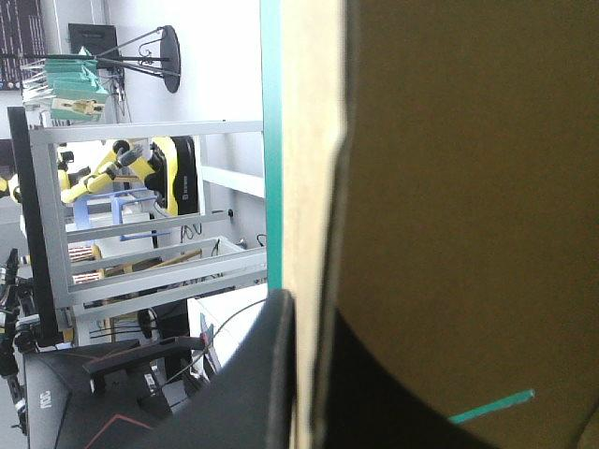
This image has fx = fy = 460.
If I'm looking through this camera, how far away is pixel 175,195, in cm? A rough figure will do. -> The depth is 327 centimeters.
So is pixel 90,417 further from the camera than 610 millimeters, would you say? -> Yes
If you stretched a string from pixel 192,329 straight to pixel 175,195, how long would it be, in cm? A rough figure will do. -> About 169 centimeters apart.
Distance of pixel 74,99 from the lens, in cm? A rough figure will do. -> It's about 281 centimeters away.
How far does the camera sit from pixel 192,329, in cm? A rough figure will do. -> Looks like 173 centimeters.
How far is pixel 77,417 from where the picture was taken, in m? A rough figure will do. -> Its depth is about 1.30 meters.
